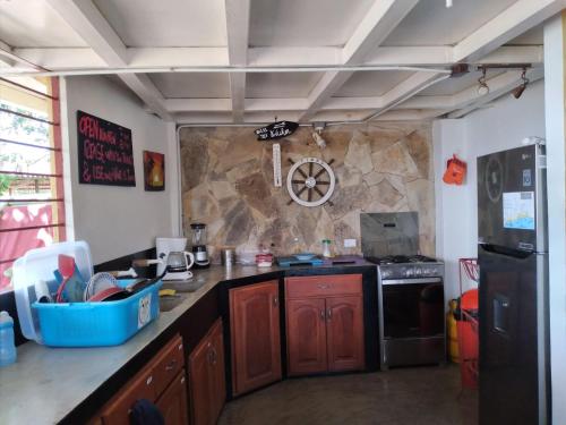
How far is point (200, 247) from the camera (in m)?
3.31
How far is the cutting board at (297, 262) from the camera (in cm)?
319.3
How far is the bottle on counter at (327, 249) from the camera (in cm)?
350.6
